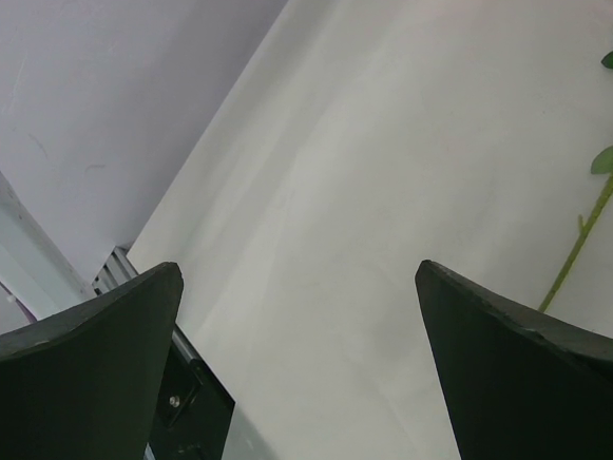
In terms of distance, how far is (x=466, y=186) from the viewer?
40.4 centimetres

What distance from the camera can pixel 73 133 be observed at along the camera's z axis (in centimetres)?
68.1

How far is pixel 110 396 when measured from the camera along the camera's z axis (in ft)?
0.310

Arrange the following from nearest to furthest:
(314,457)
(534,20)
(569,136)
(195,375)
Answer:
(569,136)
(314,457)
(534,20)
(195,375)

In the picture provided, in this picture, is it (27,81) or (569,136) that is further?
(27,81)

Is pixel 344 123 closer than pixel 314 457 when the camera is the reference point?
No

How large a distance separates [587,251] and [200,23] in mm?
695

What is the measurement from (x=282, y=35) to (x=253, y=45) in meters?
0.087

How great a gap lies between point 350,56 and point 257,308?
37.8cm

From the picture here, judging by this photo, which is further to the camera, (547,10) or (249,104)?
(249,104)

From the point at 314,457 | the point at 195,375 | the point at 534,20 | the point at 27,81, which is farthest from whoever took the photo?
the point at 27,81

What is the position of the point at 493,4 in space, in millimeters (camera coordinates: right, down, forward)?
(216, -260, 470)

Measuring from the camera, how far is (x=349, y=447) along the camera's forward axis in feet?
1.236

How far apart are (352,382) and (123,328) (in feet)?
1.098

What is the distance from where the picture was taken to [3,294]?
0.715 m

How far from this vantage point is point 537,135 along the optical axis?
0.380 m

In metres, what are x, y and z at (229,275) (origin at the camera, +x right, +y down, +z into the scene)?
(-0.106, 0.063, 0.570)

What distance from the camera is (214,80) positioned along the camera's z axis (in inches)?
30.83

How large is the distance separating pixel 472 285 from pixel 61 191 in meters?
0.763

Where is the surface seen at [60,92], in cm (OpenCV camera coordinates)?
(-39.5, -22.1, 64.8)

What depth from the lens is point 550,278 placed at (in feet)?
1.079

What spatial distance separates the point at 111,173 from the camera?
74.4 cm

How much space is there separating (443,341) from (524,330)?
0.043 meters
